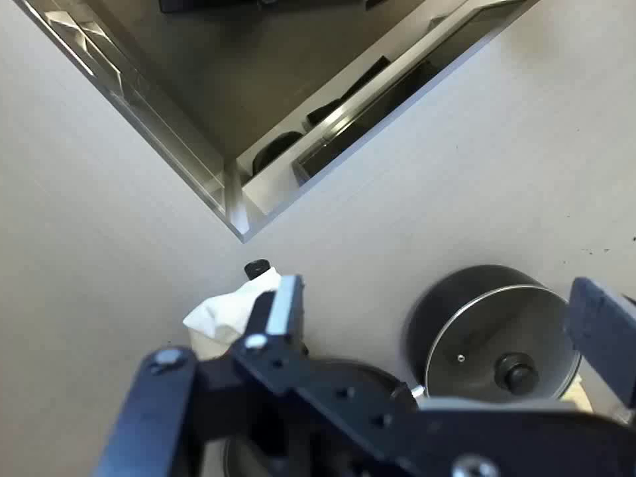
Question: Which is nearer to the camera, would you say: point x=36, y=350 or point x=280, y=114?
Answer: point x=36, y=350

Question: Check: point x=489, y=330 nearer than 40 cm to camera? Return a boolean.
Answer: false

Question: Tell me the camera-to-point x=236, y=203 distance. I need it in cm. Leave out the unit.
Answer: 95.0

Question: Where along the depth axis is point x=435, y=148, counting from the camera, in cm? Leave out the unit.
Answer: 69.5

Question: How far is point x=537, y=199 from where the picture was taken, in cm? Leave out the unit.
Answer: 75.2

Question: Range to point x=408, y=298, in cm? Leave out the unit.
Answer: 76.5

